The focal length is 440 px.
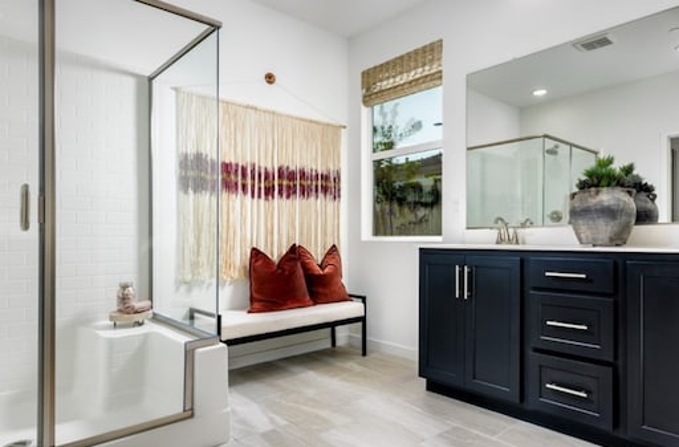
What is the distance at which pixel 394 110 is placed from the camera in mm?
3979

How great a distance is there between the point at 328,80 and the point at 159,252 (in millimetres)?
2330

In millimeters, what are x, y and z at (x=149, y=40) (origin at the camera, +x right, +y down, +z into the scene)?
(-1059, -1024, 2519)

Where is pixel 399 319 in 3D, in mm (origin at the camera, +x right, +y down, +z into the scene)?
(512, 802, 3726)

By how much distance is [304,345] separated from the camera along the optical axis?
388 cm

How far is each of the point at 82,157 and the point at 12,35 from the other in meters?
0.60

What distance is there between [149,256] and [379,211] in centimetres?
211

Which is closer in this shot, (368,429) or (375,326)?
(368,429)

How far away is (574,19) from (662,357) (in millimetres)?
1966

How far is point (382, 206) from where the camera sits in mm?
4081

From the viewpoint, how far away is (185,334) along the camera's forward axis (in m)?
2.39

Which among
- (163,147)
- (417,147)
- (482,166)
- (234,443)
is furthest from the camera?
(417,147)

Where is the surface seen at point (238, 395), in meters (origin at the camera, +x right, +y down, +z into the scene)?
(-0.64, 1.10, 2.89)

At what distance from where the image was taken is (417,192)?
380cm

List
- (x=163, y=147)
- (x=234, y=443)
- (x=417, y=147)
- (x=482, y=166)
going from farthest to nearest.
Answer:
(x=417, y=147), (x=482, y=166), (x=163, y=147), (x=234, y=443)

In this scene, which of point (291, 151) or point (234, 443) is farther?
point (291, 151)

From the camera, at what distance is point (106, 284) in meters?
2.49

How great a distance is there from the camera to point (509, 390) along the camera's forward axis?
2.42 m

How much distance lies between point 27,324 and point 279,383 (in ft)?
5.20

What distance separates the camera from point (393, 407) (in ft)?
8.63

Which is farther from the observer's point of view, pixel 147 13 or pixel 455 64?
pixel 455 64

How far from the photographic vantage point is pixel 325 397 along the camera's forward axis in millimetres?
2823

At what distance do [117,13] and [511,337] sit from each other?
2.72 m
